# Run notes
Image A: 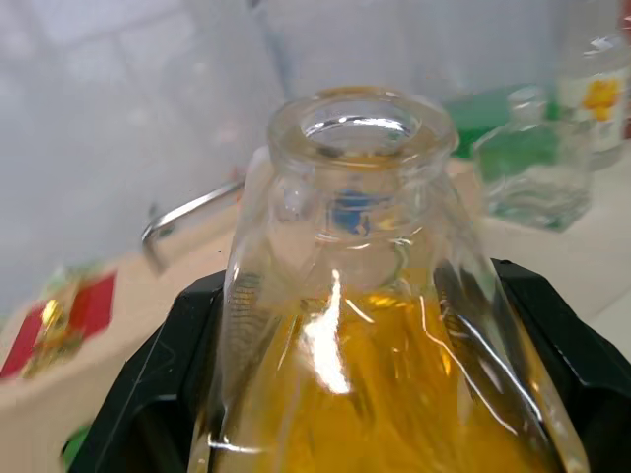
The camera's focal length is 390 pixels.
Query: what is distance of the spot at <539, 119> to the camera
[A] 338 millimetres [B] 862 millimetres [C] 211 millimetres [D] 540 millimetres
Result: [A] 338 millimetres
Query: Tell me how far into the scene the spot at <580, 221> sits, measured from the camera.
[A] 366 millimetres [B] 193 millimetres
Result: [A] 366 millimetres
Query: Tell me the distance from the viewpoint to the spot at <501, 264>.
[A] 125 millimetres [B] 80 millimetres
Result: [B] 80 millimetres
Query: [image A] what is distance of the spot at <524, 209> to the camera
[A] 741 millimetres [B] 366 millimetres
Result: [B] 366 millimetres
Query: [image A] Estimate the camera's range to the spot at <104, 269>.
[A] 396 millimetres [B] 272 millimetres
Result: [B] 272 millimetres
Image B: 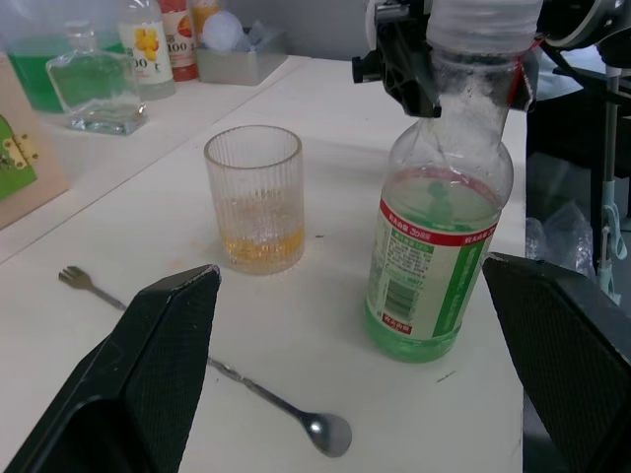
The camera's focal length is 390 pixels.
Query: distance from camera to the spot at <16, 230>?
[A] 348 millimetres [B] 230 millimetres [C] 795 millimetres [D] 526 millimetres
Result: [A] 348 millimetres
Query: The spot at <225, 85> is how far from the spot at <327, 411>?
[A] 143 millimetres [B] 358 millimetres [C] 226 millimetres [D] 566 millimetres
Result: [D] 566 millimetres
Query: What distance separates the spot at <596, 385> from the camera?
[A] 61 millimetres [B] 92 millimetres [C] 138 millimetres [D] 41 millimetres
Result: [A] 61 millimetres
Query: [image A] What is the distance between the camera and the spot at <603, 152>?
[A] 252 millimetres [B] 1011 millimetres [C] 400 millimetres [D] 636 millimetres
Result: [C] 400 millimetres
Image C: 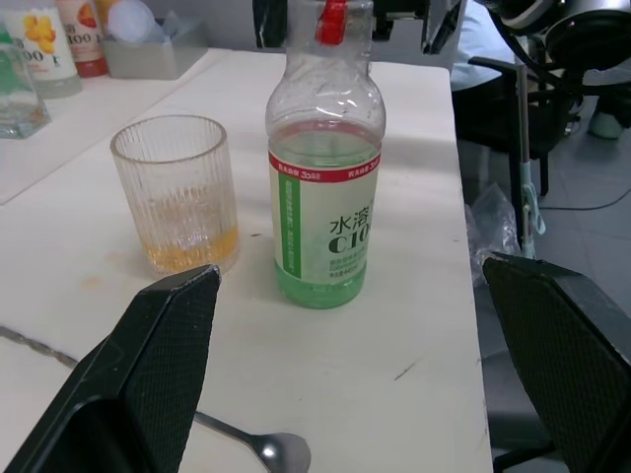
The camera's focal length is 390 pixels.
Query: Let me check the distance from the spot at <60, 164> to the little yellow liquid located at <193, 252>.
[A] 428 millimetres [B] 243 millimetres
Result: [B] 243 millimetres
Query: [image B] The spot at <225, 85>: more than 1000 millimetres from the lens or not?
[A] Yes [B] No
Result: [B] No
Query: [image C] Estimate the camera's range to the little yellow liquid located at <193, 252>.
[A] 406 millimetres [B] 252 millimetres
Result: [B] 252 millimetres
